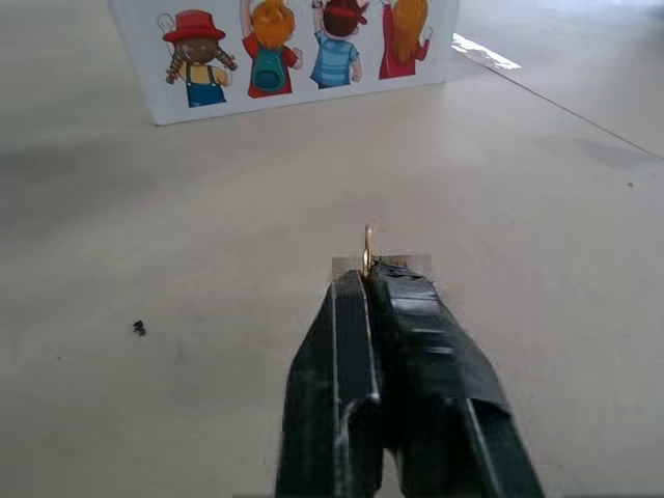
How much more remote from the camera is the point at (397, 19) than the point at (206, 444), in meters? No need to be exact. Tell me briefly.
The gap is 0.13 m.
How much more remote from the camera is the point at (396, 52) than the point at (554, 442), in meters? No need to be exact. Tell me briefly.
The gap is 0.14 m.
How much more remote from the camera is the point at (553, 147) than the point at (102, 261), in meters? No need to be exact. Tell me briefly.
The gap is 0.06 m.
